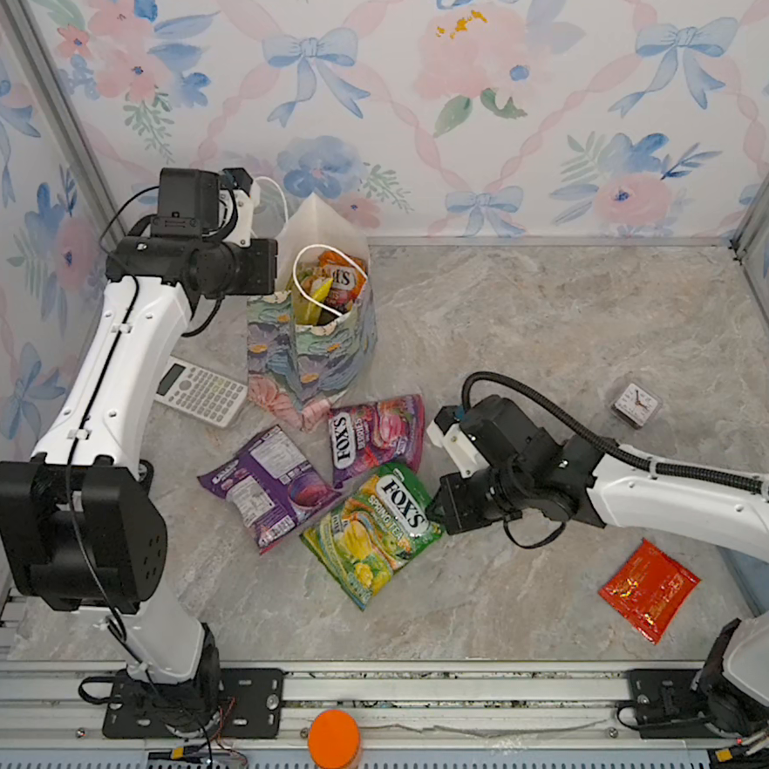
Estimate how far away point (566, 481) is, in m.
0.619
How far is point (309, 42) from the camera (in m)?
0.973
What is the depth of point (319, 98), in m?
1.043
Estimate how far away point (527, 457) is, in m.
0.671
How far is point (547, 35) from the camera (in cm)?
96.5
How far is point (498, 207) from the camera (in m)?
1.210
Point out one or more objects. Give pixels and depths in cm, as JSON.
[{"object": "white calculator", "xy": [214, 398], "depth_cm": 100.1}, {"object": "purple snack packet", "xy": [271, 484], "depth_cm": 89.1}]
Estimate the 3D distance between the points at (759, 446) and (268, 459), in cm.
72.0
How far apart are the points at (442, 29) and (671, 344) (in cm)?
63.1
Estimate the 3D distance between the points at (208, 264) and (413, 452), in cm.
43.9
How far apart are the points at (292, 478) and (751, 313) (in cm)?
82.5
